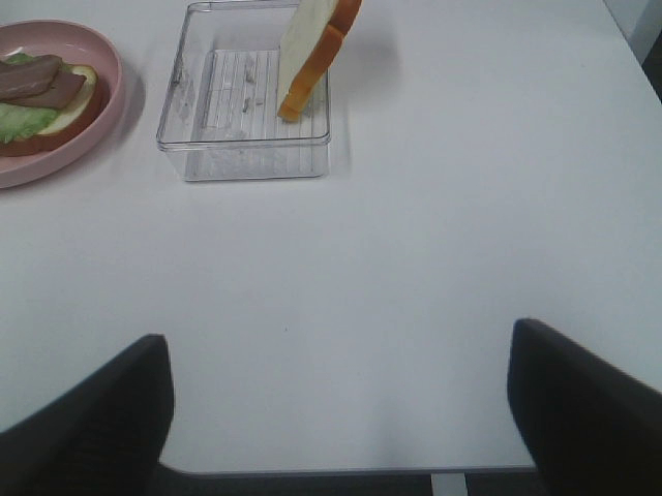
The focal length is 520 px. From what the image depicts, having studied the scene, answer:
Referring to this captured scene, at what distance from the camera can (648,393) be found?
0.279 ft

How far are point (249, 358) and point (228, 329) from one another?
0.027 metres

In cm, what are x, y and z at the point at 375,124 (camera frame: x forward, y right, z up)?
(46.5, 4.1, 9.5)

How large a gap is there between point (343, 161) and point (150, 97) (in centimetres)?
20.1

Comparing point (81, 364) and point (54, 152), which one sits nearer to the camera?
point (81, 364)

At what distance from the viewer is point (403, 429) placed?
31.6 cm

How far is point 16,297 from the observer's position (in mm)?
376

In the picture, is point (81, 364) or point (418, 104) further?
point (418, 104)

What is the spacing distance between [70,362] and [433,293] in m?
0.250

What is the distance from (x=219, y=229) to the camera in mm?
404

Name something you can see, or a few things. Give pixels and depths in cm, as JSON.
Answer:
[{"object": "plate", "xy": [62, 155], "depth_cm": 42.4}]

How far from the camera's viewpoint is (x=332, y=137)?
1.499 ft

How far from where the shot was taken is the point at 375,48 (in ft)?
1.725

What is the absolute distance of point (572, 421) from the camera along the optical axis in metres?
0.094

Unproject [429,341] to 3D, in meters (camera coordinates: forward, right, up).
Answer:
(0.347, 0.066, -0.075)

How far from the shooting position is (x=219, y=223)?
0.407 metres

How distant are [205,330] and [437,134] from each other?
25.6 centimetres

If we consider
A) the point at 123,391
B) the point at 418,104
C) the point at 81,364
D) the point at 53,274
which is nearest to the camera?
the point at 123,391
